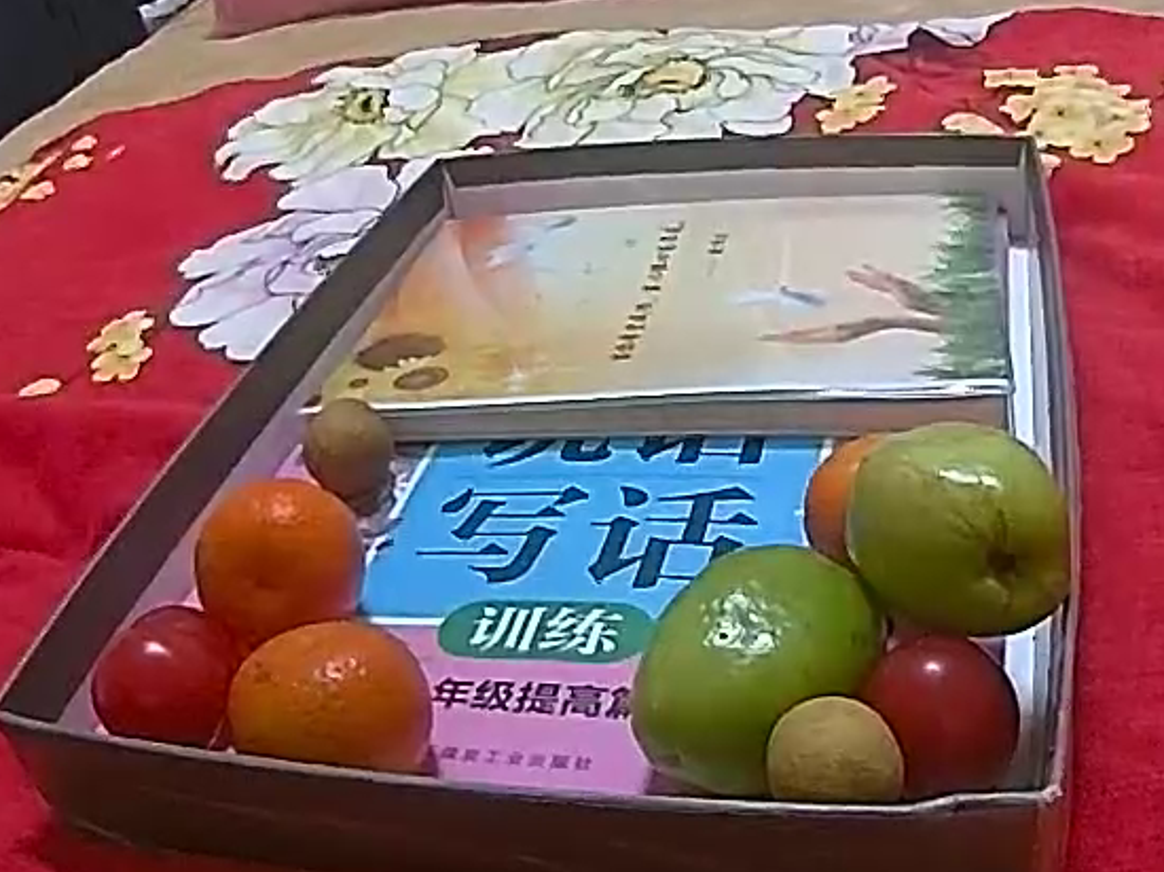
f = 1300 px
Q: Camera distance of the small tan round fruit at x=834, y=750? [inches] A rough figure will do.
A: Around 9 inches.
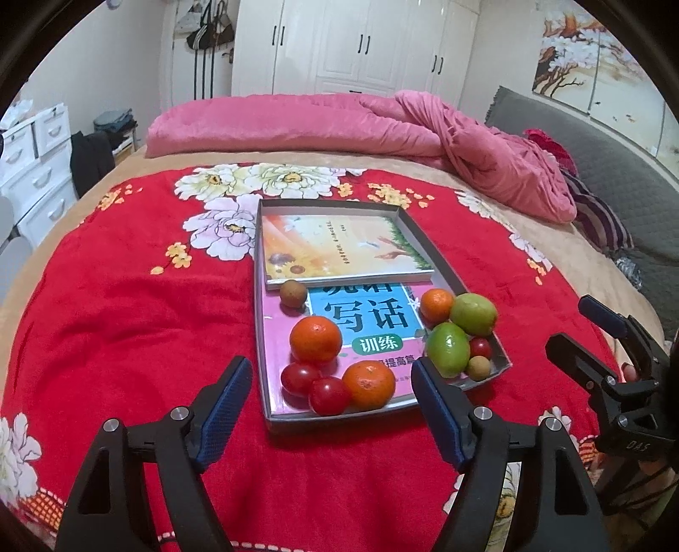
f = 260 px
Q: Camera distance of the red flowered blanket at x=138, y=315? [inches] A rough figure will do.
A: Around 8 inches.
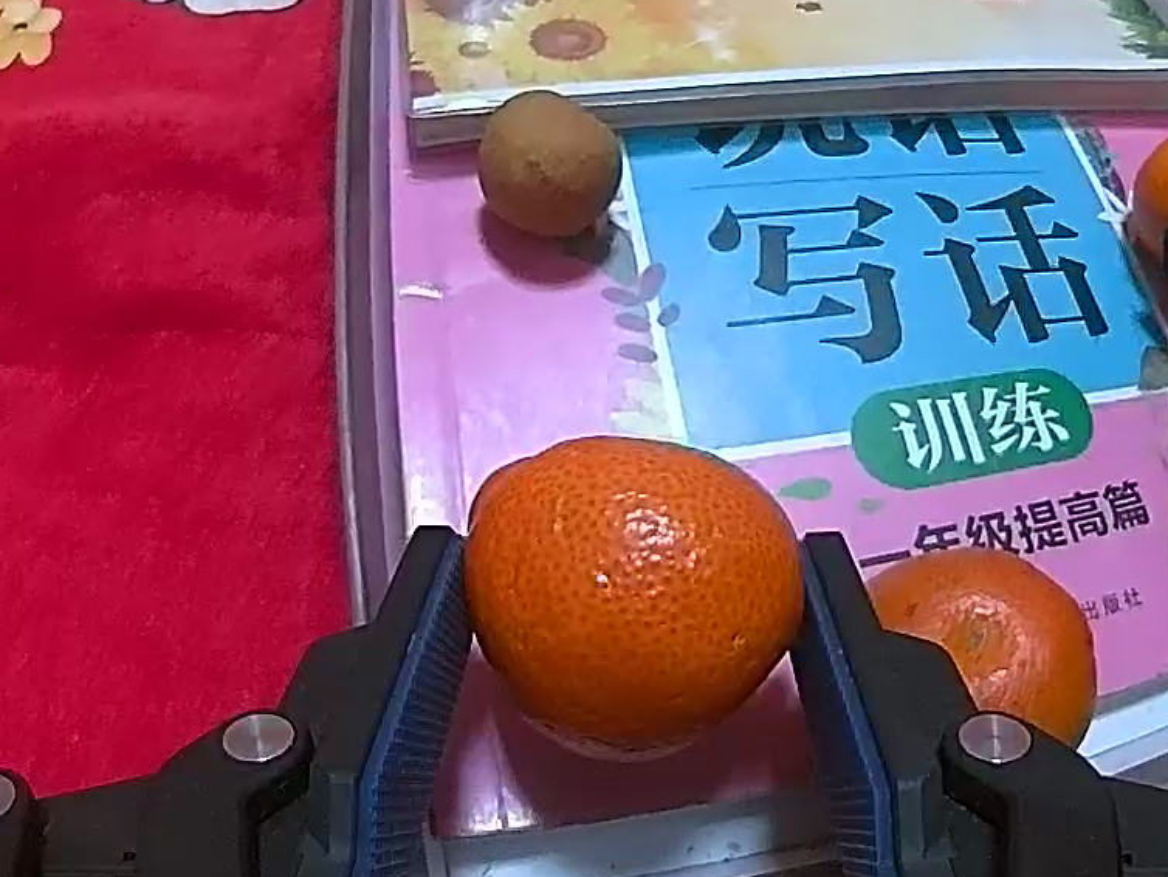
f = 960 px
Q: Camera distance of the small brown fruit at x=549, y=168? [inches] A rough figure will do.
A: Around 7 inches.
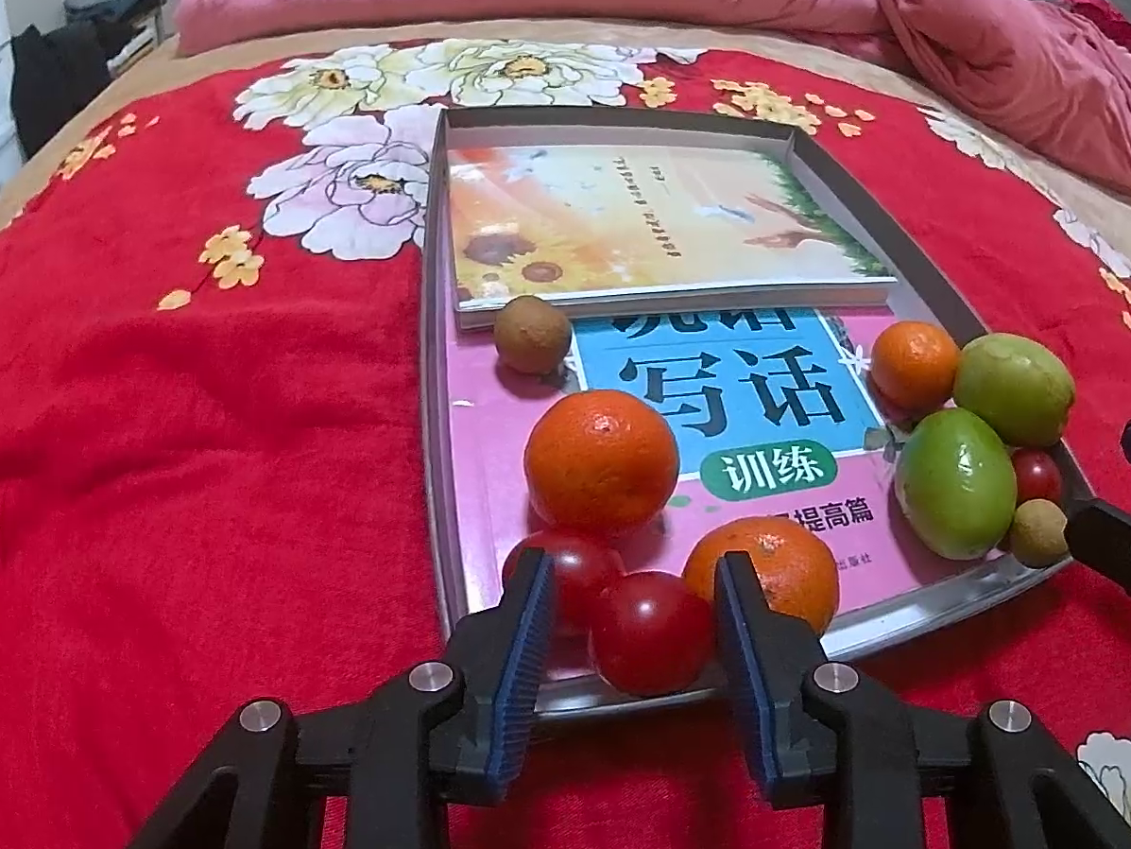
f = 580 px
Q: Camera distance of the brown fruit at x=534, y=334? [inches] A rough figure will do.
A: Around 7 inches.
